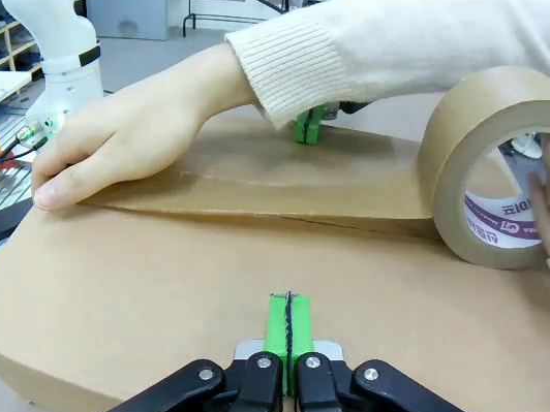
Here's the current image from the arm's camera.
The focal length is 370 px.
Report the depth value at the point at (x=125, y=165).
20.5cm
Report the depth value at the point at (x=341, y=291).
16.8cm
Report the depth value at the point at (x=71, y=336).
13.5cm
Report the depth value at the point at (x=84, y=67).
57.4cm
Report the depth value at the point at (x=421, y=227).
22.1cm
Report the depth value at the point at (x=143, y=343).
13.8cm
